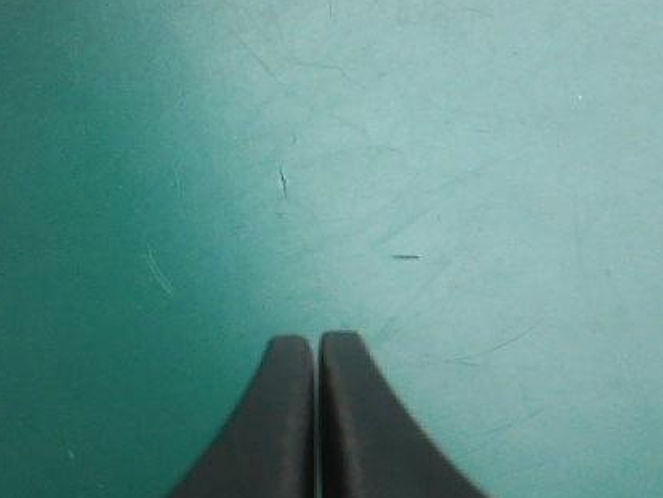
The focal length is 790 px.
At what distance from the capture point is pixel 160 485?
26.4 cm

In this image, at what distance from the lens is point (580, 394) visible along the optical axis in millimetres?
268

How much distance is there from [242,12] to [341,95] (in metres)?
0.049

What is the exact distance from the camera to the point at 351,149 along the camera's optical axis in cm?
27.9

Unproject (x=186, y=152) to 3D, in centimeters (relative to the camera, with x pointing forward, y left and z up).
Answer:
(27.9, 5.2, 3.4)

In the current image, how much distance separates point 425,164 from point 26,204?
0.463ft

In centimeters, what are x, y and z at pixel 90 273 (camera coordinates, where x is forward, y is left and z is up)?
(27.3, 8.3, -0.8)

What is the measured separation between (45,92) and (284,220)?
0.326 ft

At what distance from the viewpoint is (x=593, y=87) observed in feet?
0.925

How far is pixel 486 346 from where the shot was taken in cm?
27.0

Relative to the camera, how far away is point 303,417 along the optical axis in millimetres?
93

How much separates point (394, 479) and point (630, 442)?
21.0 centimetres

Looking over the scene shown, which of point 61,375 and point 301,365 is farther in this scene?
point 61,375

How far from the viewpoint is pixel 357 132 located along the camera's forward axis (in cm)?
28.0

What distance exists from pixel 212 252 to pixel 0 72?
103 millimetres

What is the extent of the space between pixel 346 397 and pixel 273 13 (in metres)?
0.218

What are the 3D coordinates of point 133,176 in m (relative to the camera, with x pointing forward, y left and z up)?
(0.278, 0.070, 0.026)

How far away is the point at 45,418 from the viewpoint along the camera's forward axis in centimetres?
26.6

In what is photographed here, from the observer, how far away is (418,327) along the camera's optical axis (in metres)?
0.271

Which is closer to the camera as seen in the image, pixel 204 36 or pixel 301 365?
pixel 301 365

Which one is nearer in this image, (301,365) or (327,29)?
(301,365)
